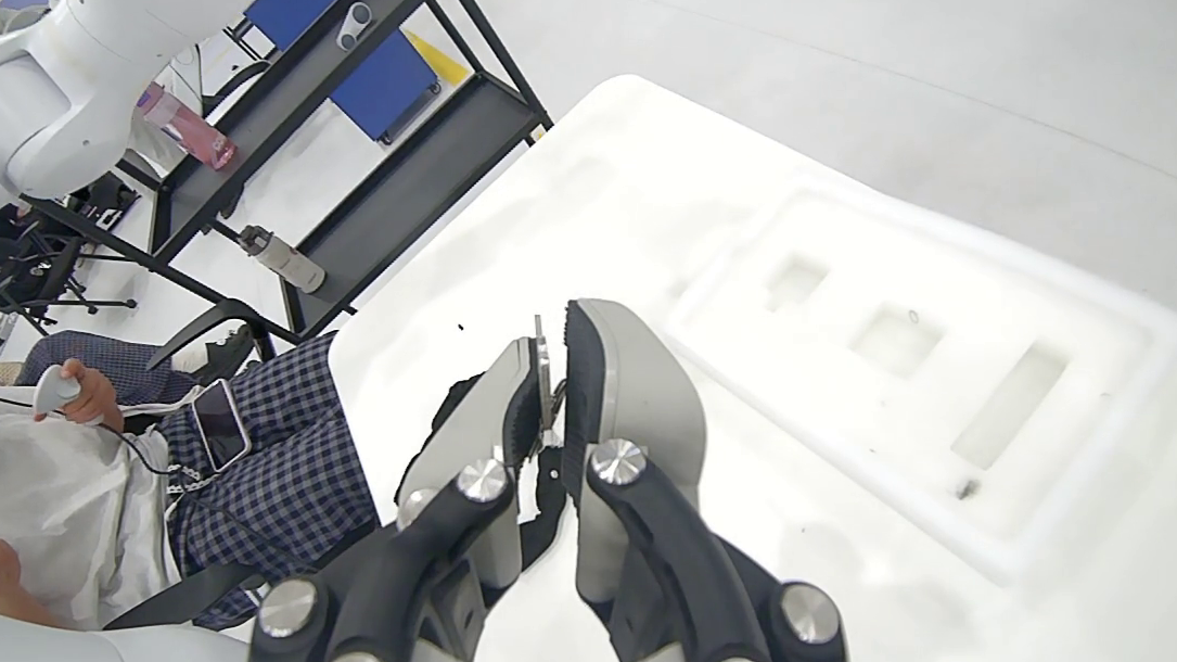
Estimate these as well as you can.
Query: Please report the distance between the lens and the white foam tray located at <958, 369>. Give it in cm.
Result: 35.5
